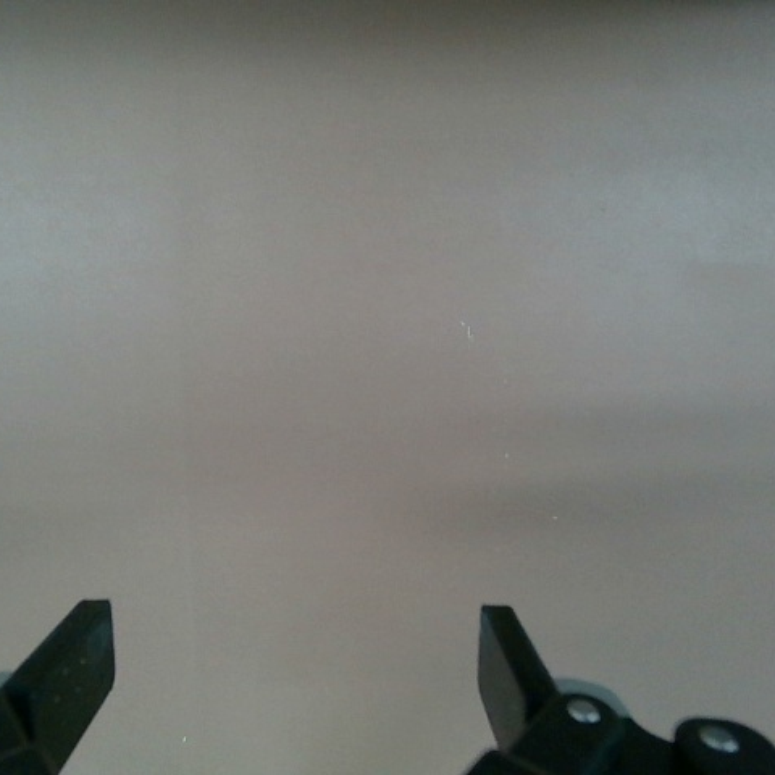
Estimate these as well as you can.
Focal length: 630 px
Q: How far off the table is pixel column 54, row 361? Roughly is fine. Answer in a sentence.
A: Measured up from the table, pixel column 54, row 361 is at 0 cm.
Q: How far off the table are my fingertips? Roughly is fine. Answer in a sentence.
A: The tool tip's height over the table is 41 cm.
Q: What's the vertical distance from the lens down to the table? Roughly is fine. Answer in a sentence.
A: The camera is 57 cm above the table.
